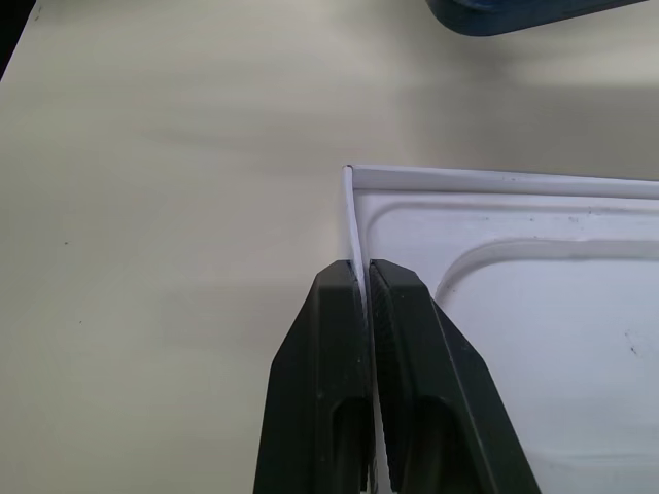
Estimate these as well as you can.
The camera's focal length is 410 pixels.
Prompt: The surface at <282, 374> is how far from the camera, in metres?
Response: 0.064

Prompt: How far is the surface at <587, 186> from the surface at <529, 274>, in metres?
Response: 0.035

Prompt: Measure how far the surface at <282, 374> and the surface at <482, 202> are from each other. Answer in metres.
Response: 0.081

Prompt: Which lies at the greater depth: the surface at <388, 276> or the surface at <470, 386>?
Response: surface at <388, 276>

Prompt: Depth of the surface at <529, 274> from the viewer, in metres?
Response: 0.111

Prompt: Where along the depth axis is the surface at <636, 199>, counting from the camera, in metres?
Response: 0.125

